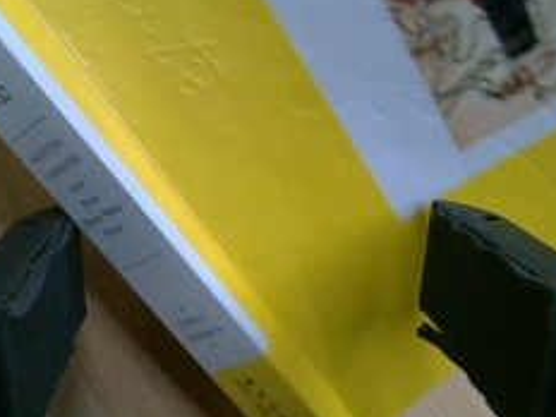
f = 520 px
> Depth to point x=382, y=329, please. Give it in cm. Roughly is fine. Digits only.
11
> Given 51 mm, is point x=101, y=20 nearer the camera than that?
No
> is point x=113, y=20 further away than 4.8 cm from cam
Yes
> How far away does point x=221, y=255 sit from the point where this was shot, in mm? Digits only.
103
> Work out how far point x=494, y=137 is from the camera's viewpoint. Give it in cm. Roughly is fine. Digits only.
12
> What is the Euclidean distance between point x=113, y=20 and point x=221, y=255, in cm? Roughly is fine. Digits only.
5
